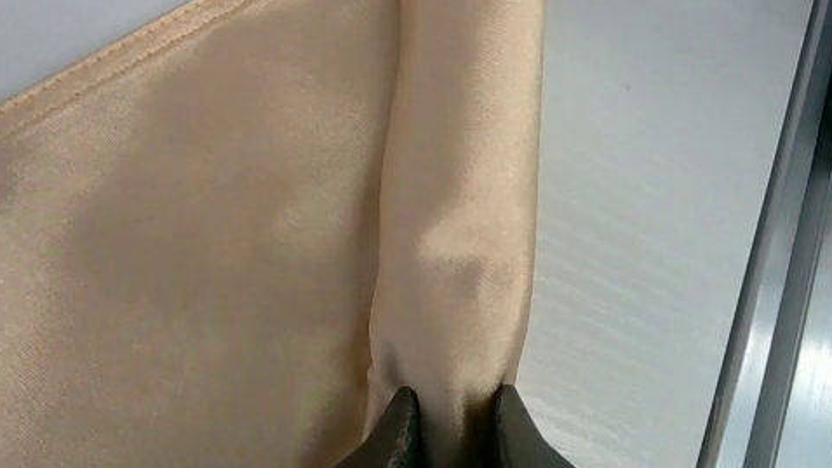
how far ahead of the gripper tips is the napkin at pixel (460,211) along its axis
0.035 meters.

